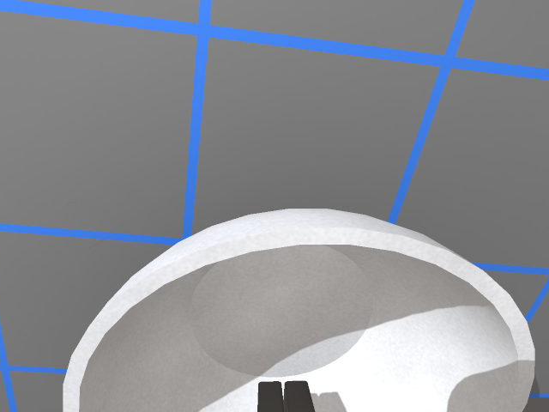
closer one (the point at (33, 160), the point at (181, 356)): point at (33, 160)
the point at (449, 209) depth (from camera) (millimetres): 108
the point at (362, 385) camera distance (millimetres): 122
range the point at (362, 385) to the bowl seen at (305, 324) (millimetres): 25
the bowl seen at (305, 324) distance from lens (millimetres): 116
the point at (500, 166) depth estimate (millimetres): 103
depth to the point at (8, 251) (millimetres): 100
